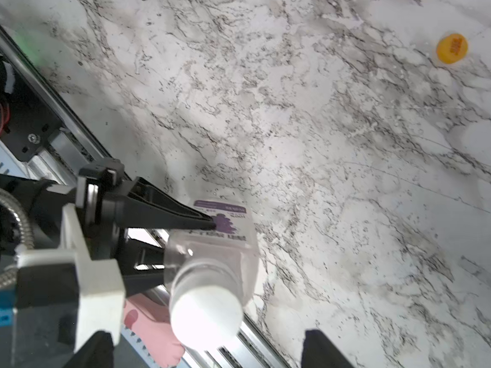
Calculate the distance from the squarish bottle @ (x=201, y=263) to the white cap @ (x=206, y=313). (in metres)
0.026 metres
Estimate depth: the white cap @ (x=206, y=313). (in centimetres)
14.6 centimetres
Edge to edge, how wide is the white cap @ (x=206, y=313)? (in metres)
0.037 metres
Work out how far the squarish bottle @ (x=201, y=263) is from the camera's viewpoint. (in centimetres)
16.1 centimetres
